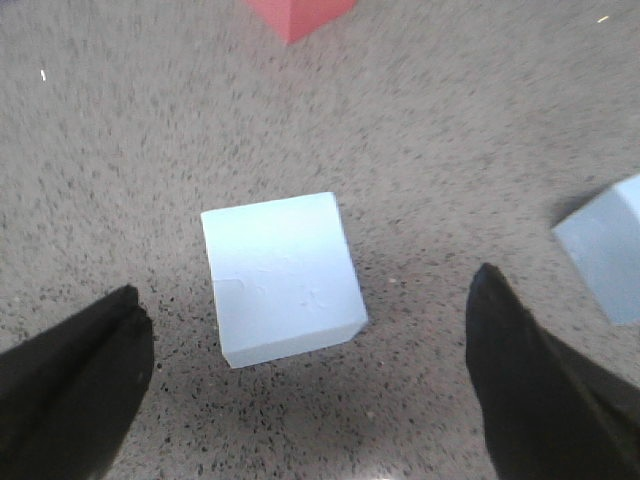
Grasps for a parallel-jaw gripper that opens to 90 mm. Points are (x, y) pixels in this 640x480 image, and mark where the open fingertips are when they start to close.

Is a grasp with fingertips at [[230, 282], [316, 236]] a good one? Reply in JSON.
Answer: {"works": false, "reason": "too_narrow"}

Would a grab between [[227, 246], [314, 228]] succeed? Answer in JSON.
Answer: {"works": false, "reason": "too_narrow"}

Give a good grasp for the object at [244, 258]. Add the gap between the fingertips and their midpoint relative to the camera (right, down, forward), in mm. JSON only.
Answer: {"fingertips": [[193, 303], [363, 268]], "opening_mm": 81, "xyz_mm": [-19, 32, 231]}

